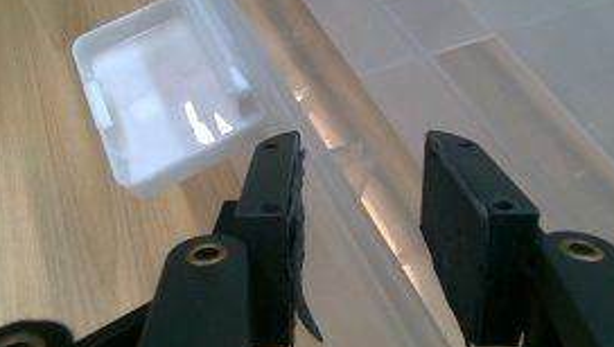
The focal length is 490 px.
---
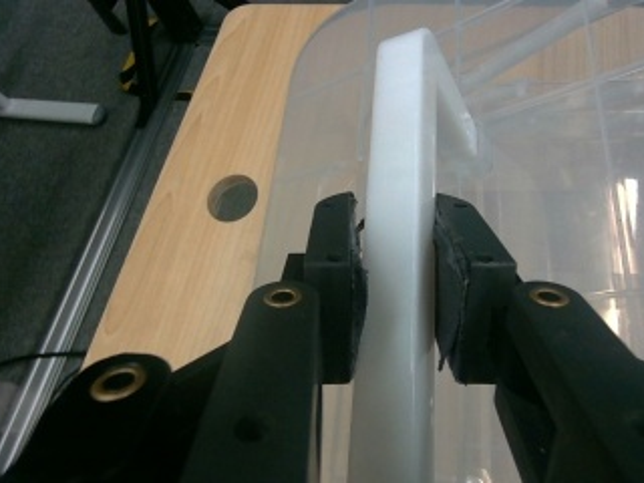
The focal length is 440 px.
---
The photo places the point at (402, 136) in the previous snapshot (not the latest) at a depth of 246 mm.
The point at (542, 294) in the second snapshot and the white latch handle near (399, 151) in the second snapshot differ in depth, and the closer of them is the point at (542, 294) in the second snapshot.
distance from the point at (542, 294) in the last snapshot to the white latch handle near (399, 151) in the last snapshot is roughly 53 mm
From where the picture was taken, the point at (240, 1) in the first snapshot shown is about 301 mm away.
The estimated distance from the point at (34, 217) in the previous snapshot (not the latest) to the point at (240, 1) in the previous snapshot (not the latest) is 171 mm.
